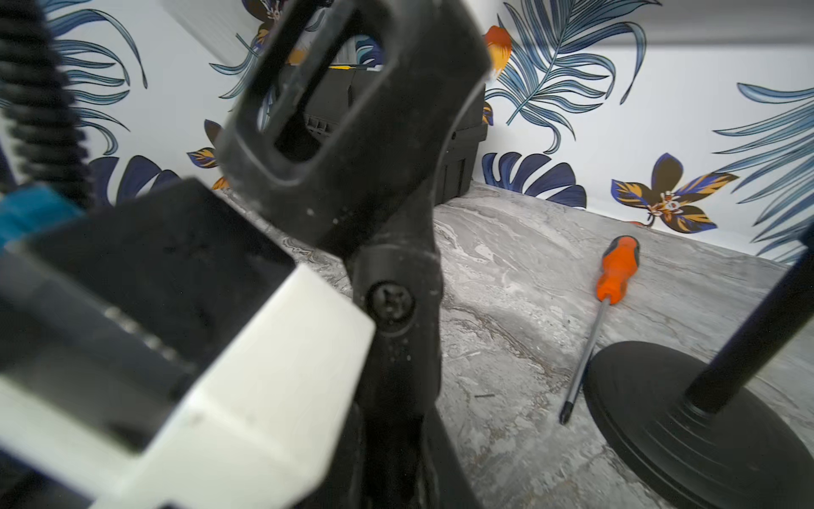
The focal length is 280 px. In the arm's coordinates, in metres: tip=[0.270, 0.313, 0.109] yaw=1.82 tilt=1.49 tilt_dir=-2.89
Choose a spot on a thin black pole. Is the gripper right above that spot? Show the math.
Thin black pole: at (725, 378)
Spot straight below the gripper: (396, 412)
Error right in the image ≈ 0.197 m
Error up in the image ≈ 0.055 m
Image right, in the arm's axes = (cos(yaw), sin(yaw)) = (cos(1.82), sin(1.82)) = (-0.247, 0.969)
Image up, in the arm's axes = (-sin(yaw), cos(yaw)) = (-0.969, -0.247)
Move = error right * image right + error up * image up = 0.197 * (-0.247, 0.969) + 0.055 * (-0.969, -0.247) = (-0.102, 0.177) m
New position = tip + move = (0.270, 0.313) + (-0.102, 0.177) = (0.168, 0.490) m
Length of the move = sqrt((-0.102)^2 + 0.177^2) = 0.204 m
Lined up (within 0.02 m)? 0.204 >= 0.02, so no
